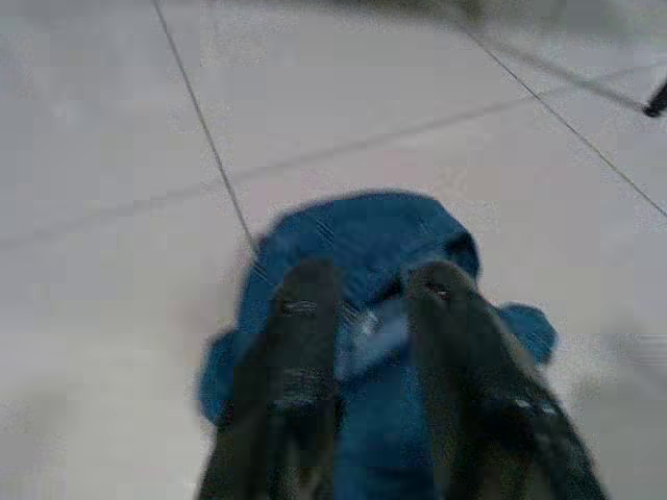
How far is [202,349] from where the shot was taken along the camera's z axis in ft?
1.591

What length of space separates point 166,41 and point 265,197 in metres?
0.469

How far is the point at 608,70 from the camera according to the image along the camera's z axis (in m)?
0.868

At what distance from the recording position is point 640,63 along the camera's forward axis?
888mm

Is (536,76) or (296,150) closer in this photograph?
(296,150)

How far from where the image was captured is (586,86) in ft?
2.744

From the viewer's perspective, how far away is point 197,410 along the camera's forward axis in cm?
44.5

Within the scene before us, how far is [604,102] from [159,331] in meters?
0.876

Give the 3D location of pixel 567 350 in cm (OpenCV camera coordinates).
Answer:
(27.9, 12.2, 51.6)

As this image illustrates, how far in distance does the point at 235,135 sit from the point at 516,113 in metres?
0.510

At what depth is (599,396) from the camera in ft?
1.571

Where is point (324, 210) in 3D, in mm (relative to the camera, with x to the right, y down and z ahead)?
(-16, -48, 519)

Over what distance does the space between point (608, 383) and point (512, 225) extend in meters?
0.238

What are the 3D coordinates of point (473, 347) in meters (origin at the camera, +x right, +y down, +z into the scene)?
(0.021, 0.015, 0.066)

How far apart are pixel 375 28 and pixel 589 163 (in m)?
0.503

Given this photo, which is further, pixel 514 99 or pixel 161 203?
pixel 514 99

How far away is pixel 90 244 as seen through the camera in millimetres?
564

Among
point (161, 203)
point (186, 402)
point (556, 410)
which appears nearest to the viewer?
point (556, 410)

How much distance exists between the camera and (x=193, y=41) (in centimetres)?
84.7

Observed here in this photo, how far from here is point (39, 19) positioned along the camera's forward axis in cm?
87.3

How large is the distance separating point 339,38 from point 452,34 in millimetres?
243

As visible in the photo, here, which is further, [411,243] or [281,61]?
[281,61]

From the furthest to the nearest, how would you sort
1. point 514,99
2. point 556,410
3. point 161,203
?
point 514,99 > point 161,203 > point 556,410
